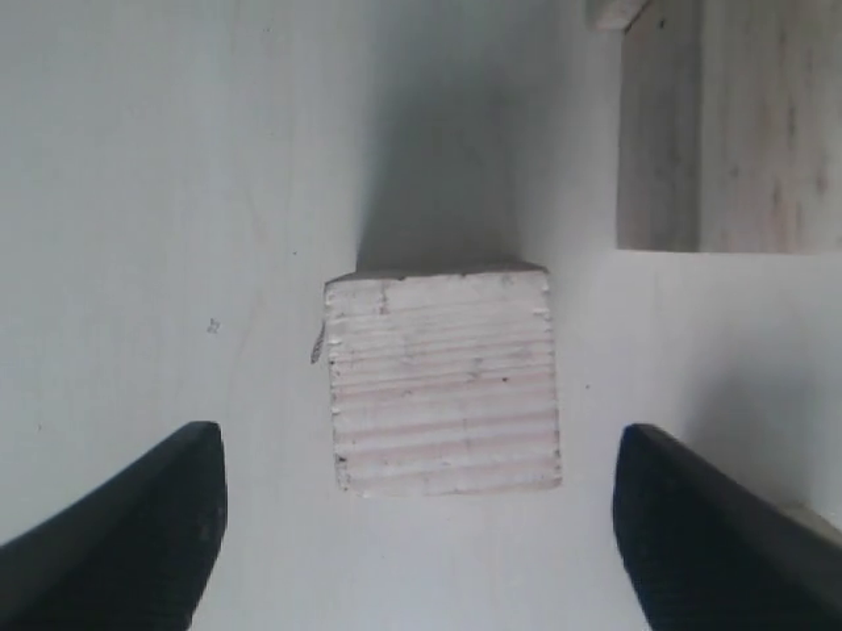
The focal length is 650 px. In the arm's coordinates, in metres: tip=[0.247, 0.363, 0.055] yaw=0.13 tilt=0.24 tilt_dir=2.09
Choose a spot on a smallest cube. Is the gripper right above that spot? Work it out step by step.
Smallest cube: at (442, 358)
Where the gripper would land: (424, 424)
Error right in the picture ≈ 0.003 m
Error up in the picture ≈ 0.014 m
Picture right, in the arm's axes = (cos(yaw), sin(yaw)) = (cos(0.13), sin(0.13)) = (0.992, 0.130)
Picture up, in the arm's axes = (-sin(yaw), cos(yaw)) = (-0.130, 0.992)
Move = error right × picture right + error up × picture up = 0.003 × (0.992, 0.130) + 0.014 × (-0.130, 0.992) = (0.001, 0.014) m
Target = tip + move = (0.247, 0.363) + (0.001, 0.014) = (0.248, 0.377) m
Length of the move = √(0.001² + 0.014²) = 0.014 m
Lined up (within 0.02 m)? 0.014 < 0.02, so yes
